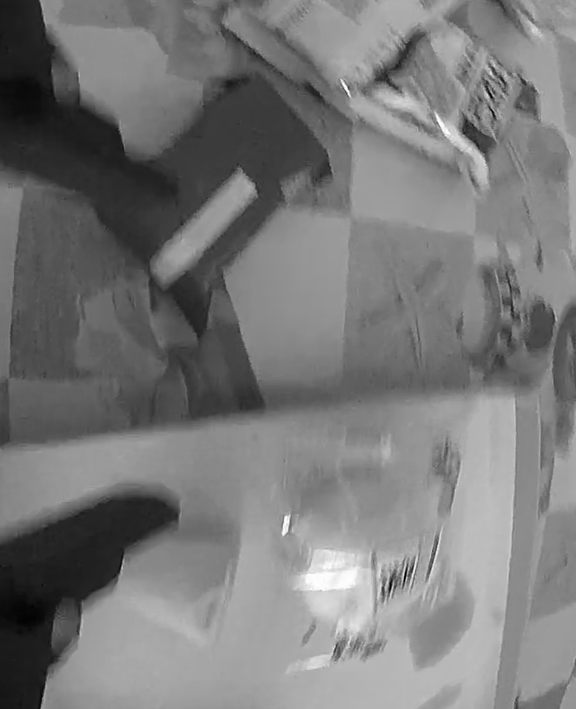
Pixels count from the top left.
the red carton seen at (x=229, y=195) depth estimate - 158 millimeters
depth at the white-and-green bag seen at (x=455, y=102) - 180 millimeters
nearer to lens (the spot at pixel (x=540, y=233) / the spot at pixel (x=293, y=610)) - The spot at pixel (x=293, y=610)
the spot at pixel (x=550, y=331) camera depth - 234 millimeters
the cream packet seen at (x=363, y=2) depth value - 164 millimeters
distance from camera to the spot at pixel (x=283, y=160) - 164 millimeters
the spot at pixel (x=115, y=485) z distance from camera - 175 millimeters
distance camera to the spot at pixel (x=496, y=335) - 224 millimeters
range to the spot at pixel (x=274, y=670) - 198 millimeters
